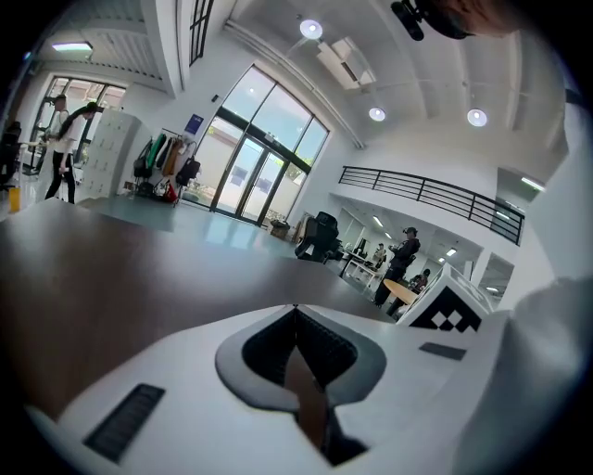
Estimate the camera's range to the spot at (212,204). Use m. Round it. -> 3.7
So how far away from us is the spot at (324,223) in this picture? Use m. Round it. -> 2.1
What's the z-distance of the spot at (238,237) from the camera? Use m. Round it. -> 3.1
What distance is there between the spot at (238,237) and the spot at (381,211)? Use m. Round it. -> 4.6
From this vantage point, how far off is the spot at (284,163)? Use m. Round it. -> 4.4
